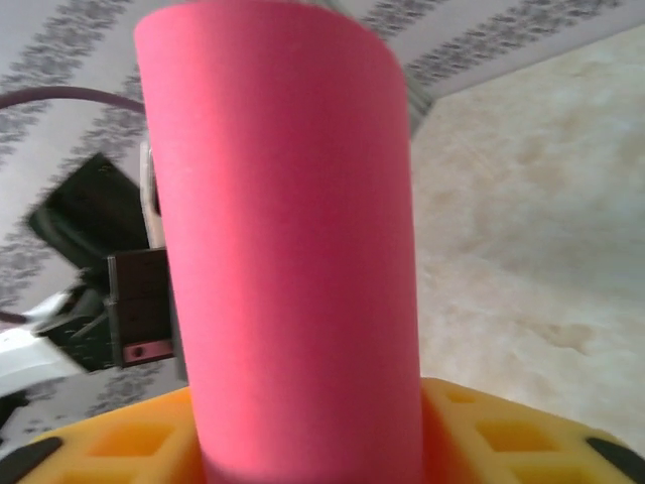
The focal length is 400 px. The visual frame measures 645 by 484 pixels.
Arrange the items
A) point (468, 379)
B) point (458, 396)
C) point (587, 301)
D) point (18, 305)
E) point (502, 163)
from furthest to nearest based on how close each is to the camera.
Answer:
point (18, 305) > point (502, 163) > point (468, 379) > point (587, 301) > point (458, 396)

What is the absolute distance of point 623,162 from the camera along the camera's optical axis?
41.2cm

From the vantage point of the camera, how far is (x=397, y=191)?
2.49 inches

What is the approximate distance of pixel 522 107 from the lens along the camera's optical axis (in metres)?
0.609

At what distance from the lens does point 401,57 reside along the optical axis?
0.807m

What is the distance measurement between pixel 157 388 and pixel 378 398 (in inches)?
32.53

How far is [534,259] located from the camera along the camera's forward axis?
16.96 inches

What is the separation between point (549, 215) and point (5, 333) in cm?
54.7

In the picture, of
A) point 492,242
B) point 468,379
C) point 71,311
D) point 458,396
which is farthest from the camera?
point 492,242

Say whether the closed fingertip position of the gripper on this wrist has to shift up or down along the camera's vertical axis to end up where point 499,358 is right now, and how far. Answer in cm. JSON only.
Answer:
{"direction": "down", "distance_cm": 7.8}

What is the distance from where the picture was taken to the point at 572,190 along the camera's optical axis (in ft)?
1.457

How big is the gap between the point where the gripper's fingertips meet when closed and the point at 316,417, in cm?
3.9

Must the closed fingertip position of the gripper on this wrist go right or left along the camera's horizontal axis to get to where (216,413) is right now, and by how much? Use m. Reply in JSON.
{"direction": "left", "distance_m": 0.016}

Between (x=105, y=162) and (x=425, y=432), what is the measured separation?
25.6 centimetres

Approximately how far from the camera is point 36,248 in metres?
0.654

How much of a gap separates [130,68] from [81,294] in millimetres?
552

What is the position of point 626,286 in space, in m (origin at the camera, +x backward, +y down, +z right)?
(-0.340, 0.035, 0.263)

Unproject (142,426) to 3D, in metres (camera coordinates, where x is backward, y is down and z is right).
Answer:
(-0.070, 0.032, -0.032)

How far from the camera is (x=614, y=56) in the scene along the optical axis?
0.514 meters

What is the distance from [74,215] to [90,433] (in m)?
0.212

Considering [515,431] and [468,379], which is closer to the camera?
[515,431]

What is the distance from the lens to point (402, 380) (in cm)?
6.5

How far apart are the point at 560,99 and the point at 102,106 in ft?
2.374

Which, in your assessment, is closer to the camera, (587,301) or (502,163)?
(587,301)

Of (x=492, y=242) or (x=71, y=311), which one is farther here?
(x=492, y=242)

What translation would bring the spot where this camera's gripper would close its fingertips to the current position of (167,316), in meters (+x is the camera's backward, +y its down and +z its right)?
(-0.115, 0.001, -0.082)

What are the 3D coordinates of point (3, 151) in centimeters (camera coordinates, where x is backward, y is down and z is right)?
(-63.0, -15.2, -51.3)
